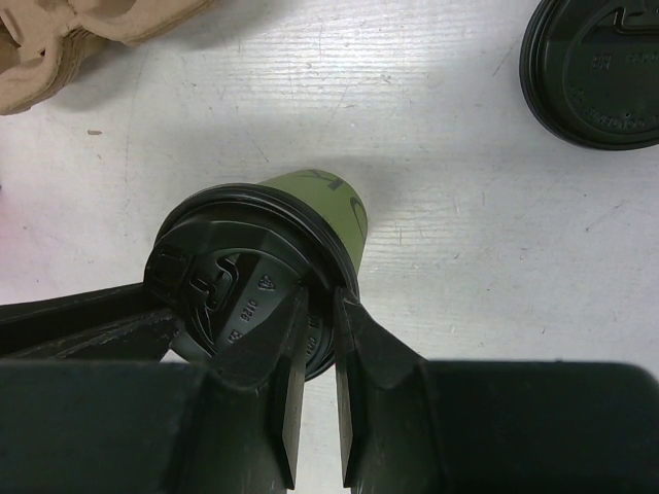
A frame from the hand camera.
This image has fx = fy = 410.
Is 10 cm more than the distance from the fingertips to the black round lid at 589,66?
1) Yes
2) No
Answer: 2) No
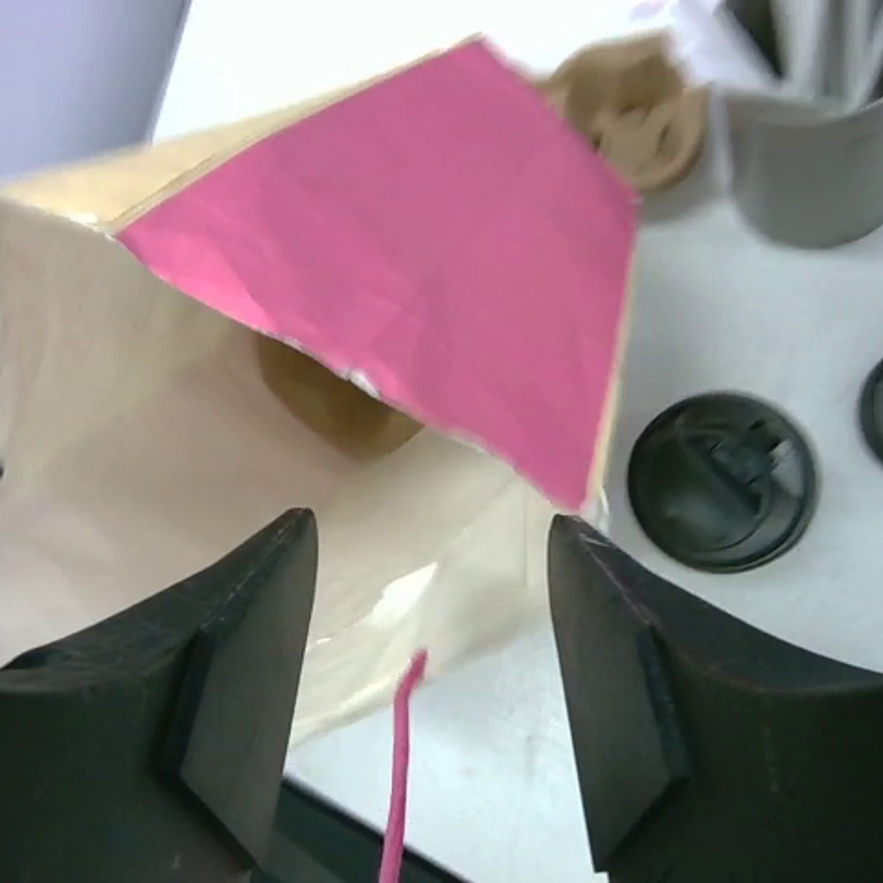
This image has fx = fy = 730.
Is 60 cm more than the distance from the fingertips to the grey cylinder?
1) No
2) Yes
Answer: 2) Yes
